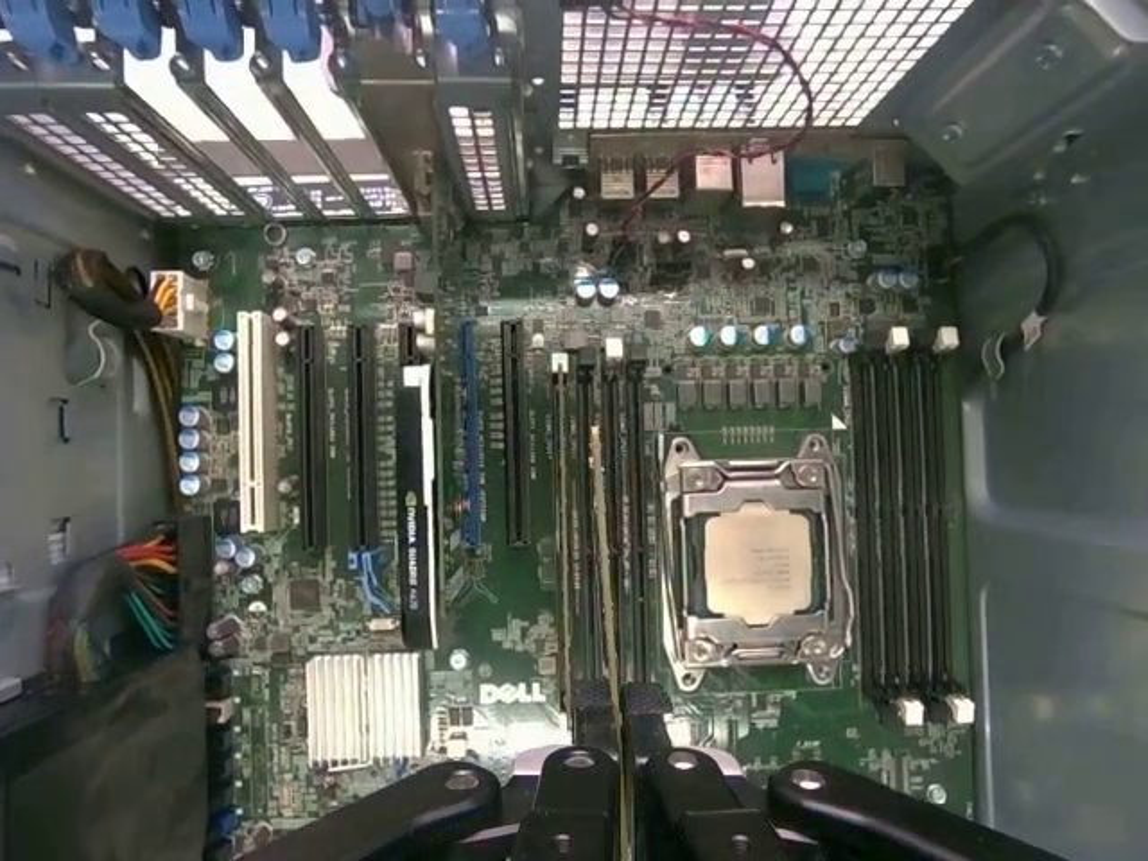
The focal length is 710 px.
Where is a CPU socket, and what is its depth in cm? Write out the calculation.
Location: (754, 560)
Edges: (753, 460), (760, 665)
Size in the image = √((760 − 753)² + (665 − 460)²) = 205 px
True size ≈ 8.3 cm
Distance from the camera = focal length × true size / size in the image = 710 × 8.3 / 205 = 28.7 cm
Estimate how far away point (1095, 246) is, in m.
0.226
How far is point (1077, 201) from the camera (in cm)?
23.1
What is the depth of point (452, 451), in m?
0.268
